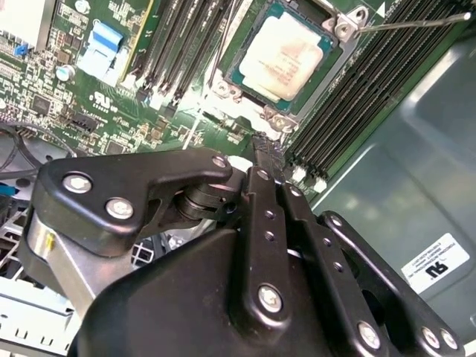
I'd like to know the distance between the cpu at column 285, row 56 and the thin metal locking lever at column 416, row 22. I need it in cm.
7.2
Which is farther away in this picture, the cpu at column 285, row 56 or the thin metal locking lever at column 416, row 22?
cpu
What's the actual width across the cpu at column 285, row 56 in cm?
4.4
